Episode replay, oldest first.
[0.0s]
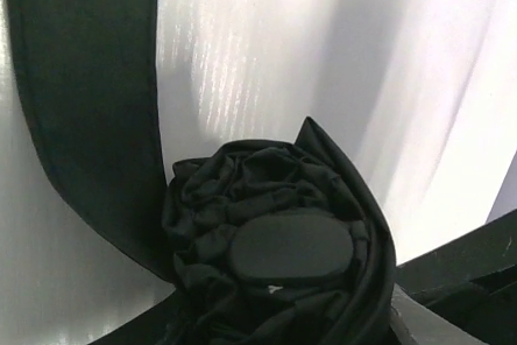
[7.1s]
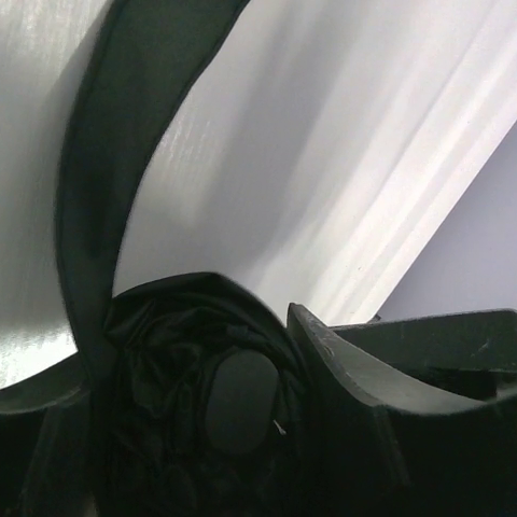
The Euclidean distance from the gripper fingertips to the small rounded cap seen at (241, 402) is 0.062m.
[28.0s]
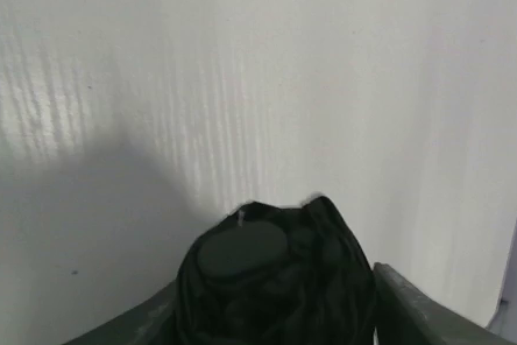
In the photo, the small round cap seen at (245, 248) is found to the left of the gripper.
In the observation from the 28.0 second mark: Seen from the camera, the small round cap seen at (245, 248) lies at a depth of 0.116m.
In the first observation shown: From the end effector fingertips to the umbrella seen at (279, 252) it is 0.059m.
